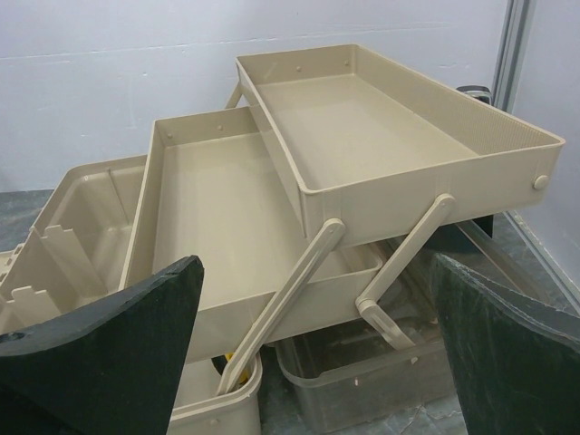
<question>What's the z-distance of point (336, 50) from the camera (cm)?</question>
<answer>about 53 cm</answer>
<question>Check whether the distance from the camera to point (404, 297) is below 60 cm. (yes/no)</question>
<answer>yes</answer>
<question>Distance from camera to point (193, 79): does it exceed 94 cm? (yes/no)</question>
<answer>no</answer>
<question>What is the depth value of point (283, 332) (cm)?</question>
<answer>about 25 cm</answer>
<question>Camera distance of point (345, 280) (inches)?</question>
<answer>about 9 in</answer>
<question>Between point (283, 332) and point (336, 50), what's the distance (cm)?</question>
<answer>about 41 cm</answer>
